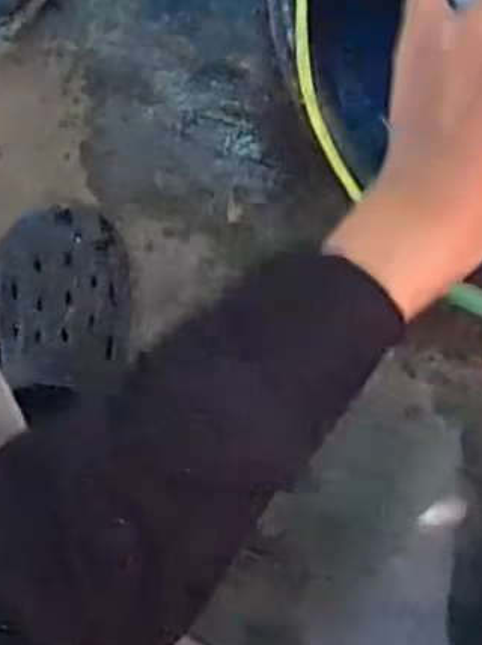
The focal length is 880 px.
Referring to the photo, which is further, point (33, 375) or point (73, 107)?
point (73, 107)

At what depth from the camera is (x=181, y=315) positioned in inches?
27.39

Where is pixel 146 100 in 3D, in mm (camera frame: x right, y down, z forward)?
(-78, -184, 713)

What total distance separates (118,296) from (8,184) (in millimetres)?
146

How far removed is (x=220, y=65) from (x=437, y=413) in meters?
0.33

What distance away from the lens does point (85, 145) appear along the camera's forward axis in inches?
28.28

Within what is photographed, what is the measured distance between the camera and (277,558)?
2.350ft

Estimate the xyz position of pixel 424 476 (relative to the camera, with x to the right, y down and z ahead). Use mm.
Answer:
(145, 122, 722)

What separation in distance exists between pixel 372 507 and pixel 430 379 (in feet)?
0.37

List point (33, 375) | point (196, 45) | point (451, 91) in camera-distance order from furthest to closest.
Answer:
point (196, 45), point (33, 375), point (451, 91)

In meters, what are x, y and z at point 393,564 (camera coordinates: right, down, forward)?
(0.121, 0.191, 0.724)

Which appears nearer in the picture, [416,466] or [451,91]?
[451,91]

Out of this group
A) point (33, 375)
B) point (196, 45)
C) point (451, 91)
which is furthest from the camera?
point (196, 45)

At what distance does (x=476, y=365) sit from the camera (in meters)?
0.70

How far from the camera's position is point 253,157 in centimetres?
70.1

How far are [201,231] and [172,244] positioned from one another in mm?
26

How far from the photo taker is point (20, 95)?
2.352ft

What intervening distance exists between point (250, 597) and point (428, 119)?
17.89 inches

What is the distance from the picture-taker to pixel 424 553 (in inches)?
28.47

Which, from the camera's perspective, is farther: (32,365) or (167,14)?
(167,14)

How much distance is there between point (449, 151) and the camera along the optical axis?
1.223 feet

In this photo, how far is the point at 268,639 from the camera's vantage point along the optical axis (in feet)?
2.33

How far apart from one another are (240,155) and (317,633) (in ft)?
1.26
